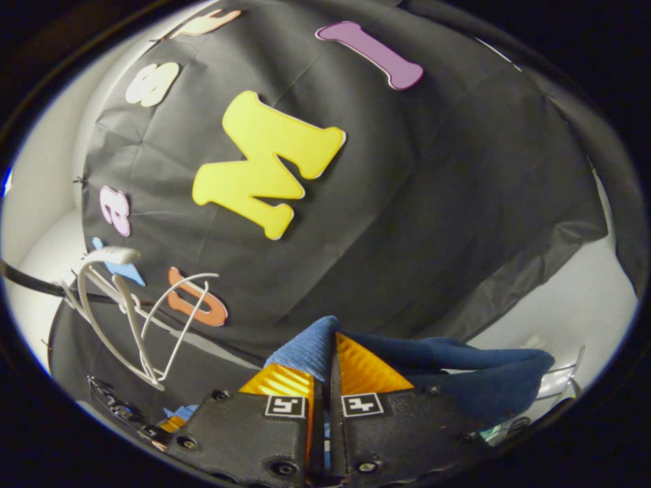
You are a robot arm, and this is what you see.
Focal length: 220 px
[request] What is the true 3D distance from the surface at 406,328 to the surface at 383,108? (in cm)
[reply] 89.9
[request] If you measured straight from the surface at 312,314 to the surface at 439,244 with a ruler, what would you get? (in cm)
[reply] 50.0
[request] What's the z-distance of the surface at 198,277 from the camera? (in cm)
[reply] 64.9
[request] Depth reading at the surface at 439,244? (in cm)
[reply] 59.0
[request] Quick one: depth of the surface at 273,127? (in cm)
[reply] 40.9
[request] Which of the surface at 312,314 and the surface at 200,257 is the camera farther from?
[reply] surface at 312,314
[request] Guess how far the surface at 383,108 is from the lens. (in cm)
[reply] 38.4
